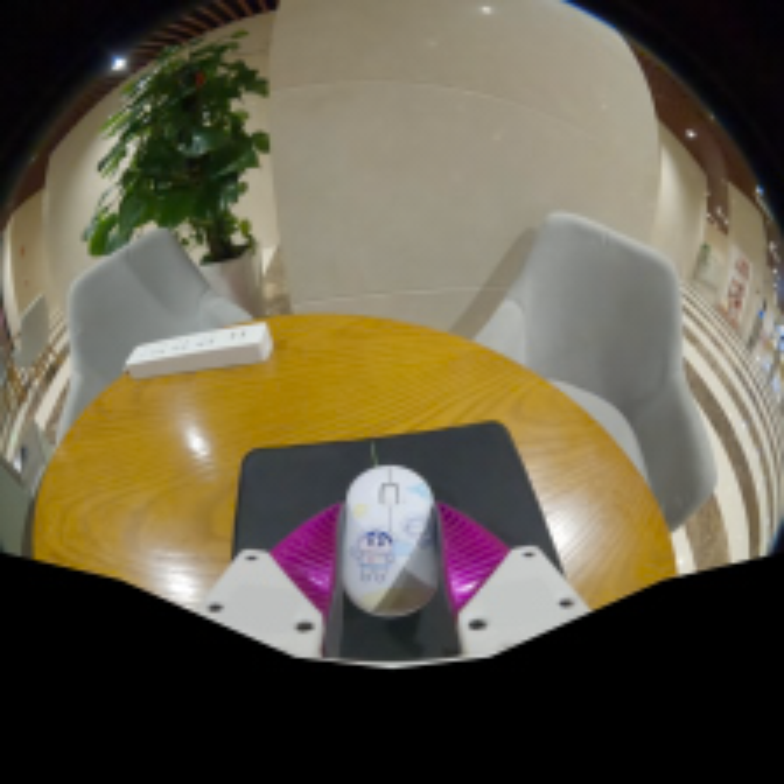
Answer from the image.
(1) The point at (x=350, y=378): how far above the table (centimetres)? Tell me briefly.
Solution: It's 0.0 centimetres up.
